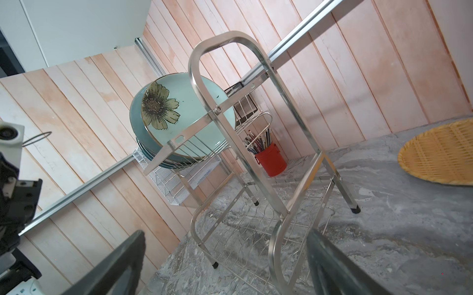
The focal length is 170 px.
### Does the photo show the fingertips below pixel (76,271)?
No.

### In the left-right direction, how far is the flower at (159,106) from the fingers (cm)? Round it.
Estimate: 13 centimetres left.

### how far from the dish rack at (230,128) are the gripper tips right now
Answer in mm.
roughly 144 millimetres

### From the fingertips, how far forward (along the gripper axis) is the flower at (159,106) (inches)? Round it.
Approximately 11 inches.

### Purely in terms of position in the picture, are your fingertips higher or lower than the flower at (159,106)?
In the picture, the fingertips appear lower than the flower at (159,106).

